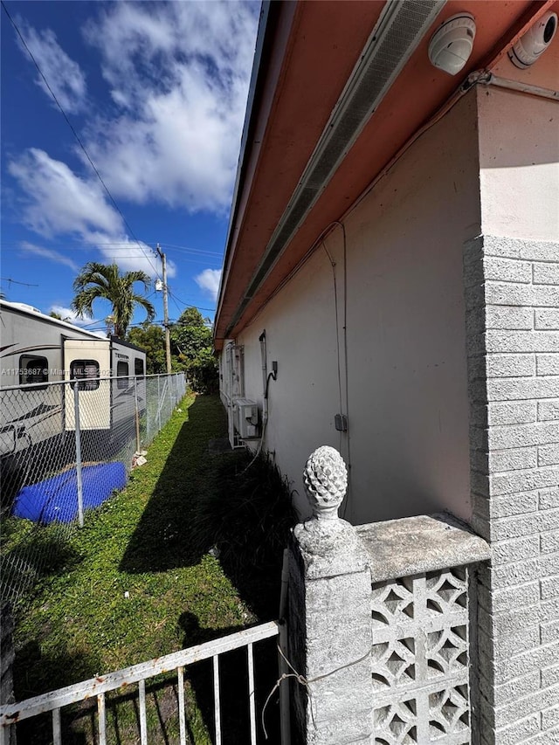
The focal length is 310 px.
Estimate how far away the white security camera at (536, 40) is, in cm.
121.8
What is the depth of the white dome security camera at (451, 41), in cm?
108.8
